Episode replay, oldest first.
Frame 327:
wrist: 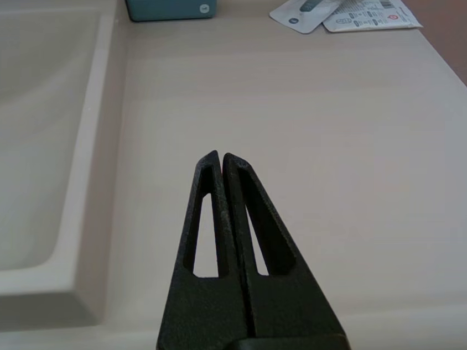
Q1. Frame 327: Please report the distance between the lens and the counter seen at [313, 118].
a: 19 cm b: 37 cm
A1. b

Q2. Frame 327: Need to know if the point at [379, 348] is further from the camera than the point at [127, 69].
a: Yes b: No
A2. b

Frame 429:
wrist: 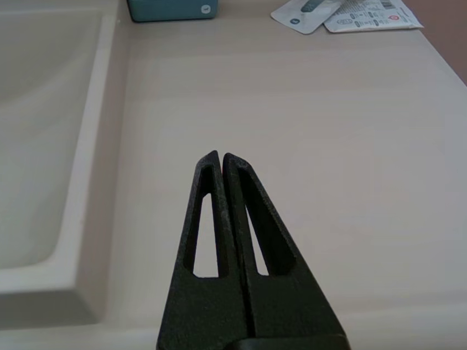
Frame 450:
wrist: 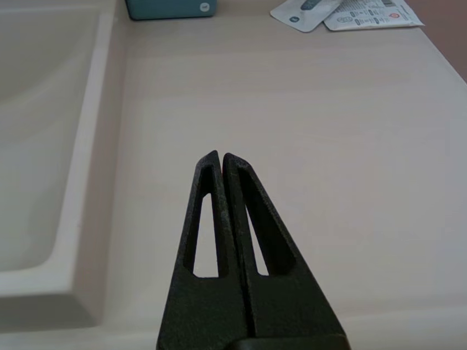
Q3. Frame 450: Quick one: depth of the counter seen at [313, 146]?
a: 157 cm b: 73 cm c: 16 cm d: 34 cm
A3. d

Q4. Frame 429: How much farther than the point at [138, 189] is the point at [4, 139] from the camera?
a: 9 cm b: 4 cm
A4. a

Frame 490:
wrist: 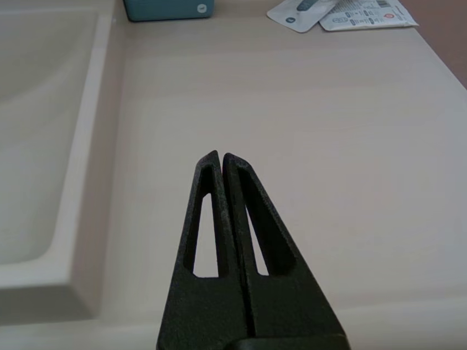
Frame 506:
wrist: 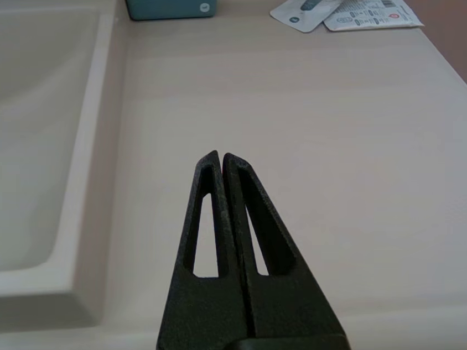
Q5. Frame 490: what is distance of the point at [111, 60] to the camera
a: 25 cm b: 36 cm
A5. b

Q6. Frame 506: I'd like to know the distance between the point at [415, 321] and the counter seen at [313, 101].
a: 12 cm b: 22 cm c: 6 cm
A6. b

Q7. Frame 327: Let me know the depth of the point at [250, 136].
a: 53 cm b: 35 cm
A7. b

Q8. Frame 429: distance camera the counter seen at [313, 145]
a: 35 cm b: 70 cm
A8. a

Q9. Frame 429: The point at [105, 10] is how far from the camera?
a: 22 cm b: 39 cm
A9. b

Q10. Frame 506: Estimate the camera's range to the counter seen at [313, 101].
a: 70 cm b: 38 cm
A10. b

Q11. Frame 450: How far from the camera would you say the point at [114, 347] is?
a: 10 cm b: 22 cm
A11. b

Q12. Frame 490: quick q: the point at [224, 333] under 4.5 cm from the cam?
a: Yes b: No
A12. b

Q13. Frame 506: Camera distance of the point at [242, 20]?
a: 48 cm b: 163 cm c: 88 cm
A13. a

